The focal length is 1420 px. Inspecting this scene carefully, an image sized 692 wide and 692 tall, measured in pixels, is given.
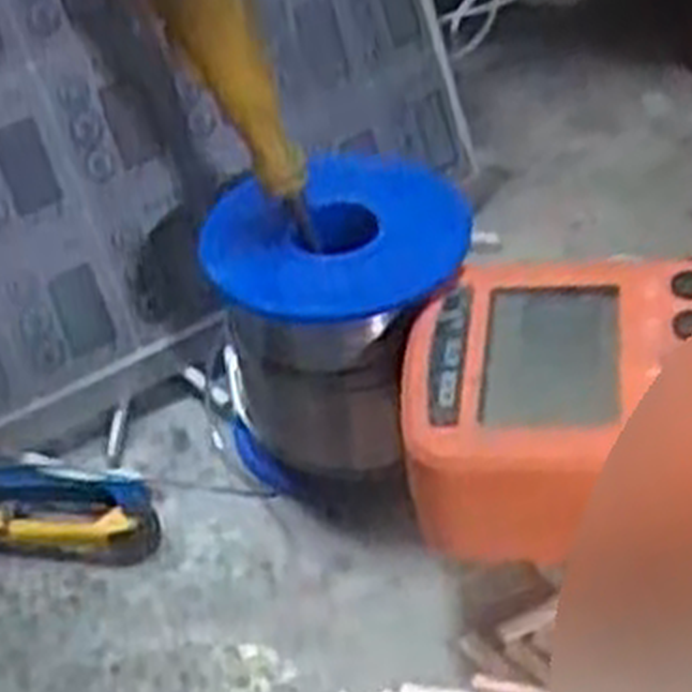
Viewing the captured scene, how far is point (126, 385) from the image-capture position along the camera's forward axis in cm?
39.2

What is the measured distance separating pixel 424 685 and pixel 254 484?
7.7 cm

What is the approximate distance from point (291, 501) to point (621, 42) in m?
0.230

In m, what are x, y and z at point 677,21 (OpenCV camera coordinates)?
(0.112, -0.109, 0.478)

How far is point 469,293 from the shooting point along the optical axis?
32.9cm

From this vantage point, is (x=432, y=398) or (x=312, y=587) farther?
(x=312, y=587)

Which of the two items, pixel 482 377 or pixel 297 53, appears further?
pixel 297 53

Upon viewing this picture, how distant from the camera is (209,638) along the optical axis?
0.334 m

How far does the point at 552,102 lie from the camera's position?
1.637 ft

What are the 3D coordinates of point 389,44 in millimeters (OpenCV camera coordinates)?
(13, -90, 419)

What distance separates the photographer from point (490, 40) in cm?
52.5

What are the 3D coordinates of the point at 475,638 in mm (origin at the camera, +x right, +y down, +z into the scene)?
(29, 65, 325)

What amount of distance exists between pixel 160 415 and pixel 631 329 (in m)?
0.141

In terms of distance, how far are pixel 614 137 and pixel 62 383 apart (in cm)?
20.5

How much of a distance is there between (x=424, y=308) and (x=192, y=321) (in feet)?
0.296

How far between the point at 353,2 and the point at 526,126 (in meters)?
0.106

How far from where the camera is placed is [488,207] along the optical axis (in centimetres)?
45.5

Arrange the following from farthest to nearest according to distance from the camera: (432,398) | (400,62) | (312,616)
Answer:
1. (400,62)
2. (312,616)
3. (432,398)

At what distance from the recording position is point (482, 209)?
0.453 m

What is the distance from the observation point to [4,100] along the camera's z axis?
35.6 centimetres

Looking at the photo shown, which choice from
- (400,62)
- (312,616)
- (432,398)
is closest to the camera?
(432,398)

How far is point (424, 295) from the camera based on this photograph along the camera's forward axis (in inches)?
13.05

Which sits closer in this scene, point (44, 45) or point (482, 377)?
point (482, 377)
